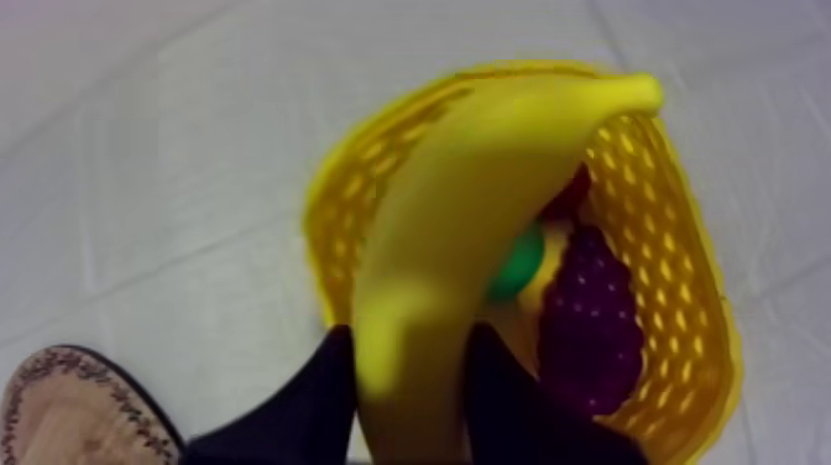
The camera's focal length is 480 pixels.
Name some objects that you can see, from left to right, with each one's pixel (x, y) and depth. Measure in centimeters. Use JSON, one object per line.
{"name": "brown shoe", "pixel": [62, 405], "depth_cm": 32.1}
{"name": "purple toy grapes", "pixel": [591, 340], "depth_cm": 24.6}
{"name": "yellow plastic basket", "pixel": [688, 387], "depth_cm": 21.0}

